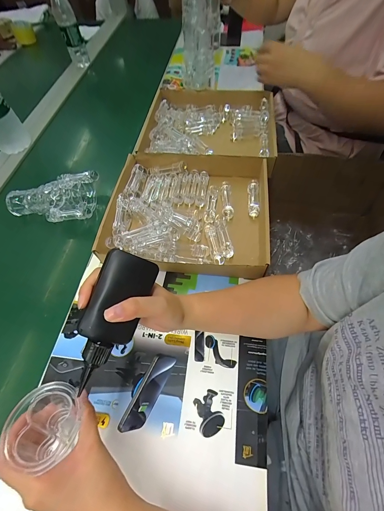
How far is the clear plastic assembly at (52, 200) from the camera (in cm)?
56.1
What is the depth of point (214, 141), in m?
0.625
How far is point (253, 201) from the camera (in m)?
0.523
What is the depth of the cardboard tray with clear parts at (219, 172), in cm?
51.3
